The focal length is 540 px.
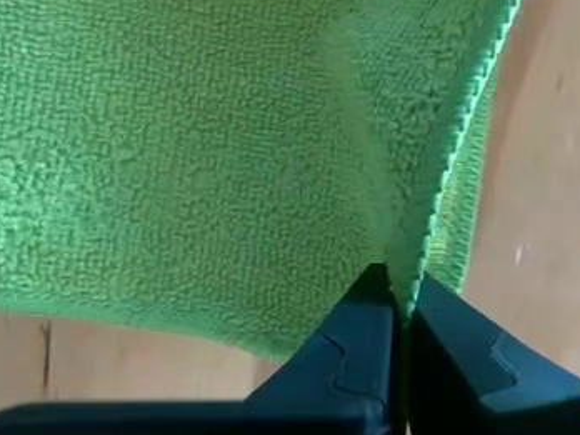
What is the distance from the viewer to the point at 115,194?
14.1 centimetres

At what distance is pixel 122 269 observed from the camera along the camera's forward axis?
14.4 centimetres

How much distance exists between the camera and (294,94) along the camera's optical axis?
13.5 cm

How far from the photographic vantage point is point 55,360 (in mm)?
156

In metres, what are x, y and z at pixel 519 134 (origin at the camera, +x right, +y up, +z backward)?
(0.061, 0.022, -0.139)

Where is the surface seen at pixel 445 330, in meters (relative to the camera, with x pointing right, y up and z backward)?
(0.022, -0.016, -0.074)

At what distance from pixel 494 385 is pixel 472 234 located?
0.292 ft

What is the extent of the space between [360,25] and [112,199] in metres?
0.076

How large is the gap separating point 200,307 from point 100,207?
0.118 ft

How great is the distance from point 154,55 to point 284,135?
37 mm

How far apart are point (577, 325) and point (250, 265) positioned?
3.74 inches

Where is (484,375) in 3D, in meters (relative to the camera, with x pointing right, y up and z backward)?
(0.023, -0.019, -0.062)

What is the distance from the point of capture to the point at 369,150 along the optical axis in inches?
5.25

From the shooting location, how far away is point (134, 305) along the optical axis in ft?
0.481

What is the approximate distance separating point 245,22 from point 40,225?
0.072m

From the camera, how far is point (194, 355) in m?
0.155

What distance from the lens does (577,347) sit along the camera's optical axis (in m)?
0.151

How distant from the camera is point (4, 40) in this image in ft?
0.439
